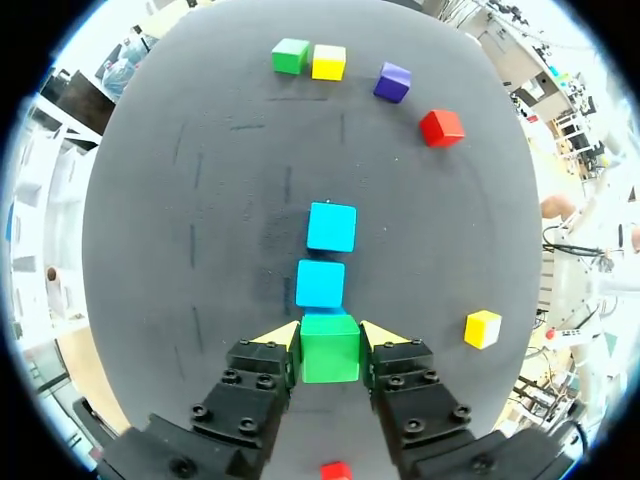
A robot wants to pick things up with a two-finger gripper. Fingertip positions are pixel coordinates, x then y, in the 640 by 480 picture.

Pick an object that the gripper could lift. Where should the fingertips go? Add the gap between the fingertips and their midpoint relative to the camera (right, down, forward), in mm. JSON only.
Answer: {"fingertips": [[294, 226], [361, 234]], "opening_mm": 52, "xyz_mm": [-1, -11, 159]}

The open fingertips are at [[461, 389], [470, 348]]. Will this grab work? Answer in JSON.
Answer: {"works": false, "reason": "misses"}

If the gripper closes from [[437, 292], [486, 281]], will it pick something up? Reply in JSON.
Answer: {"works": false, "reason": "misses"}

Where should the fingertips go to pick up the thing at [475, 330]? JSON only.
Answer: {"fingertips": [[471, 352], [479, 301]]}

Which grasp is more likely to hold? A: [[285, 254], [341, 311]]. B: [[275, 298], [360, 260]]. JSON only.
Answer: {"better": "A", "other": "blocked"}

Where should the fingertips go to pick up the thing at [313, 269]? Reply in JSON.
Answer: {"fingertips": [[283, 279], [352, 281]]}

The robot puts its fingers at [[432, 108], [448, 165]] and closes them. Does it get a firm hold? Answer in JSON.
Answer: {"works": true}

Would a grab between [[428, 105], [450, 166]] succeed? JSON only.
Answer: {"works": true}

